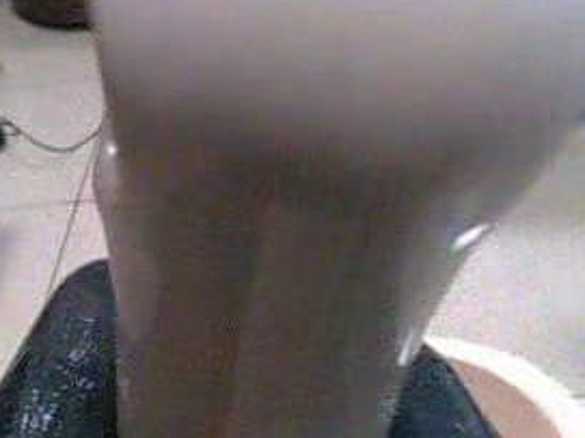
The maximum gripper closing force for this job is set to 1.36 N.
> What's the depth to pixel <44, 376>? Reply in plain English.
I'd say 0.069 metres.
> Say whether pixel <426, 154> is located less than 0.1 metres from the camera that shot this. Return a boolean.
True
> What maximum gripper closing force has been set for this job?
The maximum gripper closing force is set to 1.36 N.
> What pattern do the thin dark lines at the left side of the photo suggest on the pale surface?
A tiled pattern
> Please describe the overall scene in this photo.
A large, blurry, pale object with a smooth, shiny surface fills most of the view and narrows toward the bottom. Dark forms appear on either side of its lower part, and a light floor is visible behind it. Part of a round object with a pale rim can be seen in the lower right corner.
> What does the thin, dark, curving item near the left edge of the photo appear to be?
It appears to be a cable or cord.
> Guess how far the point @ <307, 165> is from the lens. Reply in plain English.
Its depth is about 0.059 metres.
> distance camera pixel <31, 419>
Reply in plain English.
About 0.064 metres from the camera.
